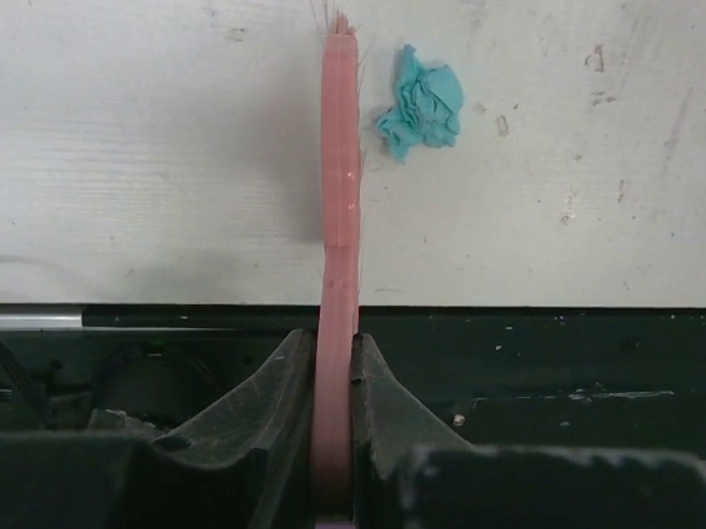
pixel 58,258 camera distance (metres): 0.273
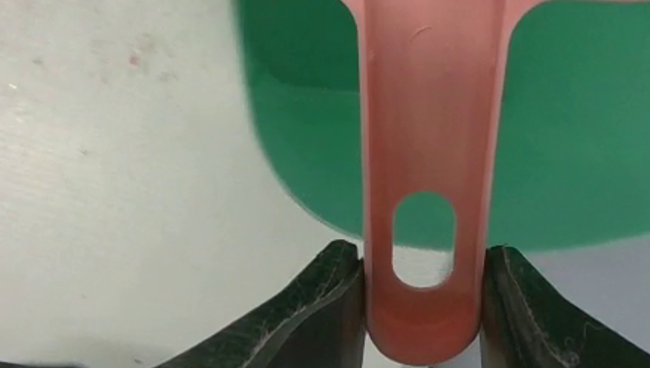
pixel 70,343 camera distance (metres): 0.470
